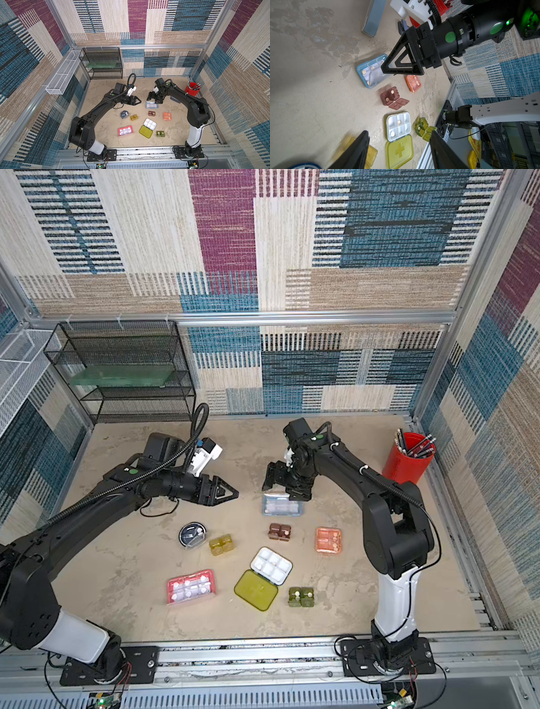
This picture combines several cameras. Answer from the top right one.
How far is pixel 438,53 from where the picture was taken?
Around 14.1 cm.
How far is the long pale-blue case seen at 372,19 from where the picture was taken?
Around 26.0 cm.
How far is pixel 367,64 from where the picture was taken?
Around 26.1 cm.
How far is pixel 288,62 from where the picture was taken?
Around 17.4 cm.
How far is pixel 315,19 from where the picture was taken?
Around 21.5 cm.
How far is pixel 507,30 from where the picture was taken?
Around 13.4 cm.
